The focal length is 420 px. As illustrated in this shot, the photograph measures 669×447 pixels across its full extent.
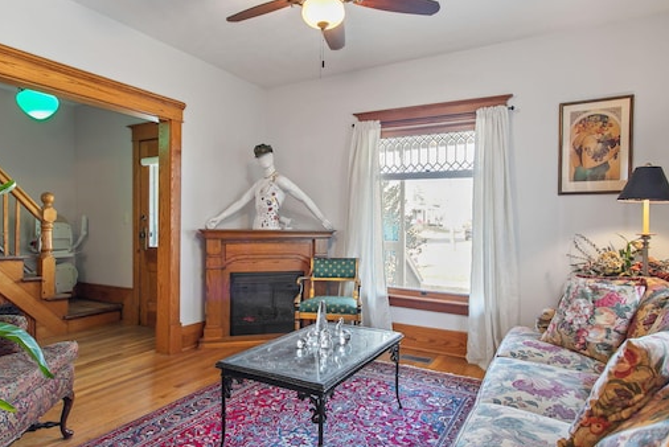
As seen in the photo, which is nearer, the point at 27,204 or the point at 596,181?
the point at 596,181

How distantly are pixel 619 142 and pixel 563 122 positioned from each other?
425 mm

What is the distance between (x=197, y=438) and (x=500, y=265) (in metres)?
2.65

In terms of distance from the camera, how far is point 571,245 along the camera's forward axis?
3.42 metres

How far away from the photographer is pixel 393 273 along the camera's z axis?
4.37 meters

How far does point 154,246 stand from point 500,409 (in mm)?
4378

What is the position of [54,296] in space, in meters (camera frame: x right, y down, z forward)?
(-3.06, 0.80, 4.57)

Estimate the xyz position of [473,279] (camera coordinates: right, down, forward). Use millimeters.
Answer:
(1238, 496, 3731)

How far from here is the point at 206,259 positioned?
13.5ft

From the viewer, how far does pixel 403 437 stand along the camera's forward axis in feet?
7.78

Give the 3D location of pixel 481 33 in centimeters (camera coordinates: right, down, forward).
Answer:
(123, -159, 348)

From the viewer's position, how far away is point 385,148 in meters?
4.33

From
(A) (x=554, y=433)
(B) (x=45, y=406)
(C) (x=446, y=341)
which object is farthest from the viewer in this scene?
(C) (x=446, y=341)

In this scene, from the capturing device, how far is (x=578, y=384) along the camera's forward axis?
205 centimetres

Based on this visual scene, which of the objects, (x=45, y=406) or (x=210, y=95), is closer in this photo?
(x=45, y=406)

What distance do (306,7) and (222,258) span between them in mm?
2606

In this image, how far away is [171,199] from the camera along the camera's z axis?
151 inches

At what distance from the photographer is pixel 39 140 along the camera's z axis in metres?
5.52

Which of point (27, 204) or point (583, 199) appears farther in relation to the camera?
point (27, 204)

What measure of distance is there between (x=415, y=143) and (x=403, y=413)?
8.34 feet

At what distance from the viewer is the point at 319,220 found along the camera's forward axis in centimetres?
453

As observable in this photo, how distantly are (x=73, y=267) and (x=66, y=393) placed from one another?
3.49 metres

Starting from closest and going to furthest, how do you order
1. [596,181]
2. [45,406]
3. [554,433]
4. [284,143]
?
[554,433]
[45,406]
[596,181]
[284,143]
